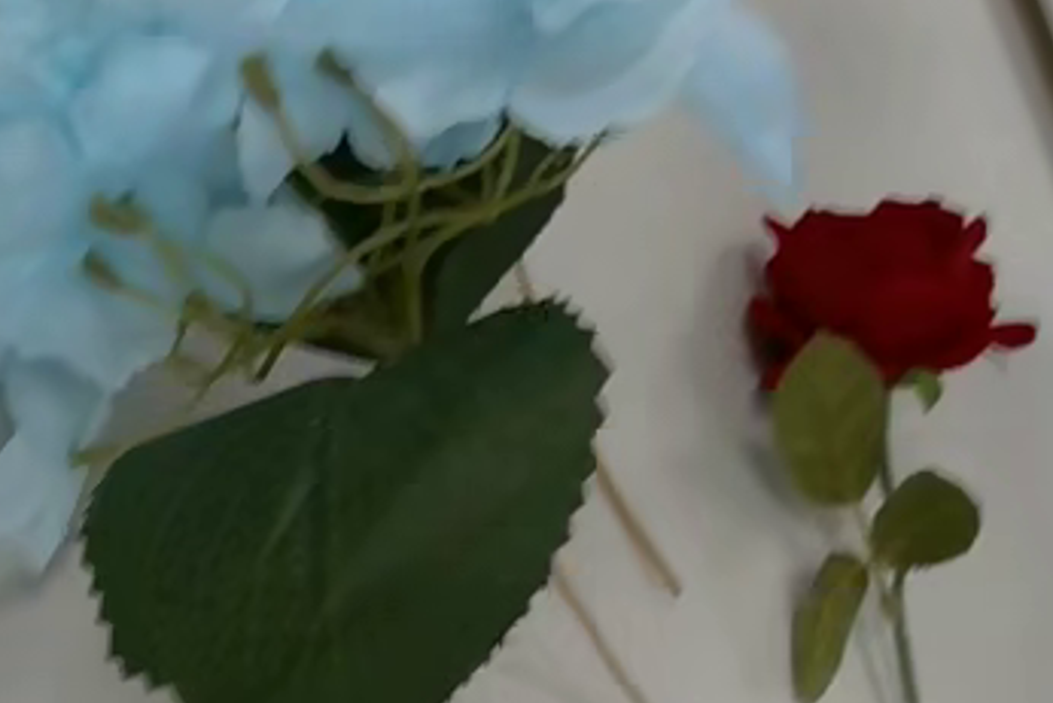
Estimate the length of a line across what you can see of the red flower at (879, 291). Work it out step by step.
Physical size ~ 8.3 cm
Edge pixels: (747, 312), (994, 274)
Apparent size = sqrt((994 - 747)**2 + (312 - 274)**2) = 250 px
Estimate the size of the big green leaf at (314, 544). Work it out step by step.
Physical size ~ 8.3 cm
Edge pixels: (184, 701), (510, 311)
Apparent size = sqrt((510 - 184)**2 + (701 - 311)**2) = 508 px
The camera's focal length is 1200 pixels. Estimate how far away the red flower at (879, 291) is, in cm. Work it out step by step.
Depth = focal length * physical size / apparent size = 1200 * 8.3 / 250 = 39.8 cm
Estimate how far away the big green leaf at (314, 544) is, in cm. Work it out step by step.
Depth = focal length * physical size / apparent size = 1200 * 8.3 / 508 = 19.6 cm
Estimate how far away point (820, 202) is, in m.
0.49
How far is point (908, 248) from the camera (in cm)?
39.4
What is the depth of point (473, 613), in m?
0.18
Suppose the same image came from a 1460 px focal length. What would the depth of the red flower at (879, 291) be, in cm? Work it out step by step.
Depth = focal length * physical size / apparent size = 1460 * 8.3 / 250 = 48.5 cm
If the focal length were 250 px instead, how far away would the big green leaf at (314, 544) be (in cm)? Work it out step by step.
Depth = focal length * physical size / apparent size = 250 * 8.3 / 508 = 4.1 cm
